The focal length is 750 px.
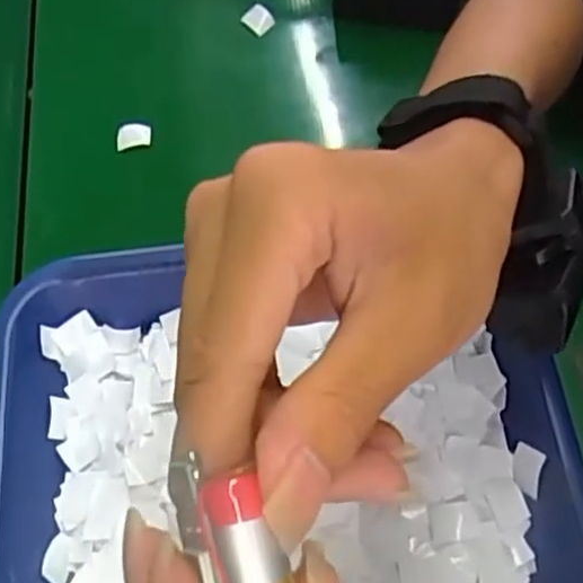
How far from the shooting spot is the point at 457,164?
211 mm

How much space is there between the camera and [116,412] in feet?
1.16

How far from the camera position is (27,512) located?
0.33 metres

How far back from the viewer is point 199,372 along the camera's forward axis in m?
0.15

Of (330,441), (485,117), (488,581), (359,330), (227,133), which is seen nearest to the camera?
(330,441)

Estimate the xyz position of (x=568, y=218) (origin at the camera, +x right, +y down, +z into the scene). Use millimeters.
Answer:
(89, -24, 239)

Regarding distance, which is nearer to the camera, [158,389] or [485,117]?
[485,117]

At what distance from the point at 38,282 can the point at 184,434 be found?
22.5cm

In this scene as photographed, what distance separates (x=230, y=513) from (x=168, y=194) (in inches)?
13.73

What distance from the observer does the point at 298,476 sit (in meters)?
0.14

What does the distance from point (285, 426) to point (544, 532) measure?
0.696 ft

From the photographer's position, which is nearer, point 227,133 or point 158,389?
point 158,389

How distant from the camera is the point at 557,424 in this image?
0.32 m

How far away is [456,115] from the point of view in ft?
0.77

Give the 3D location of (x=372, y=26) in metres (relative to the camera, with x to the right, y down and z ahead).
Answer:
(0.050, -0.165, 0.453)

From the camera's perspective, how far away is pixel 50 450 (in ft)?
1.13

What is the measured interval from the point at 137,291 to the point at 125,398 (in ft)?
0.17

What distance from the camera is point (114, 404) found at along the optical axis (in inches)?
14.03

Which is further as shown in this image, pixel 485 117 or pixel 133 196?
pixel 133 196

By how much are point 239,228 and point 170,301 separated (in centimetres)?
22.0

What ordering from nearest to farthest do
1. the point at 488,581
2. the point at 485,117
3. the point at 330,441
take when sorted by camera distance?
the point at 330,441 < the point at 485,117 < the point at 488,581

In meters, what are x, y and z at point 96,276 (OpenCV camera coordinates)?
(-0.095, -0.008, 0.363)

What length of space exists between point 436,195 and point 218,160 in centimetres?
29.2
